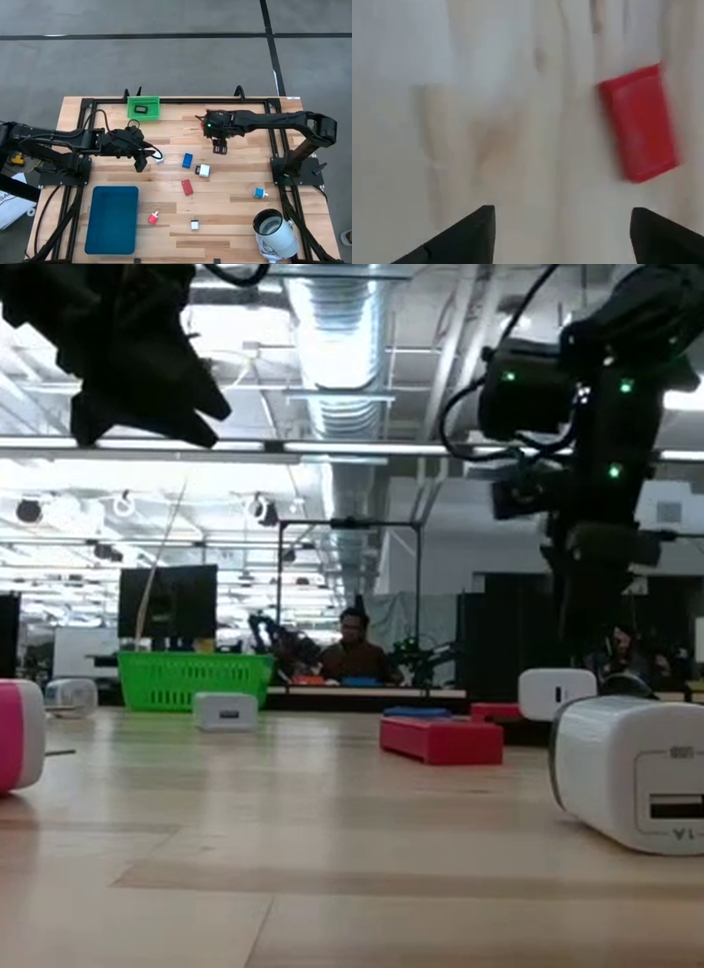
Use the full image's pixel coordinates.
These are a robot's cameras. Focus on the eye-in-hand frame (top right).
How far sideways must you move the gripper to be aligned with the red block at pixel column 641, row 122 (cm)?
right 5.0

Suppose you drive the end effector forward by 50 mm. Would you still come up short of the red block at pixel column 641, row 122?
yes

